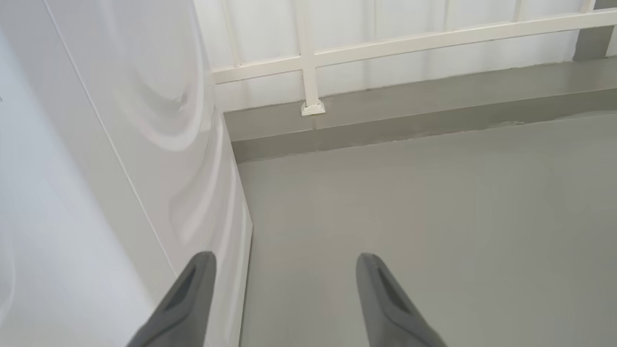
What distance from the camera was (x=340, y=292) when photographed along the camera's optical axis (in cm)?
56.5

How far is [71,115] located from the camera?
0.685 feet

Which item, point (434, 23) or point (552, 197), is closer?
point (552, 197)

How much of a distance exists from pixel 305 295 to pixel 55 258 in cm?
40.0

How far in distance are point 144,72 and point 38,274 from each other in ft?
0.63

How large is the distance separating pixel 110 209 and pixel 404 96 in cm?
97.8

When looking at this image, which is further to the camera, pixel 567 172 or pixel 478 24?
pixel 478 24

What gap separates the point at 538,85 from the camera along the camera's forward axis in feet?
3.38

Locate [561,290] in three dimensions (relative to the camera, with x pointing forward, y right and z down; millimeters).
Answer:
(520, 359, 168)

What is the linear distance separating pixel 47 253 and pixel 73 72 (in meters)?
0.13

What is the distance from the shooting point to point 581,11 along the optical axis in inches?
39.94

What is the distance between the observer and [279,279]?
607 millimetres

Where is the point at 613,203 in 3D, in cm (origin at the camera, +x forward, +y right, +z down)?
(66.4, 54.0, 5.4)

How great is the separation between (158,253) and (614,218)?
73.1cm

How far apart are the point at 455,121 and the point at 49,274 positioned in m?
0.98

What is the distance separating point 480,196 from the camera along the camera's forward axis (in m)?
0.74

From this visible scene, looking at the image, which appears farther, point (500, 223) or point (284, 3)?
point (284, 3)

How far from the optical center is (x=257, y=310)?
1.811 ft

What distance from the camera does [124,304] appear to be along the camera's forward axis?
26.7 centimetres

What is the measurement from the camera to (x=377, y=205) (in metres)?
0.76

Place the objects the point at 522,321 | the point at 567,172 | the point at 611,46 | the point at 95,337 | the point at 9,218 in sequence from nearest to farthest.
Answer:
the point at 9,218, the point at 95,337, the point at 522,321, the point at 567,172, the point at 611,46

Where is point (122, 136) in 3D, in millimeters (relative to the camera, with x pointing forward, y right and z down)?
(262, -143, -28)

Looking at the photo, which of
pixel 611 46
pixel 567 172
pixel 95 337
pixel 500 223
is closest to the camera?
pixel 95 337
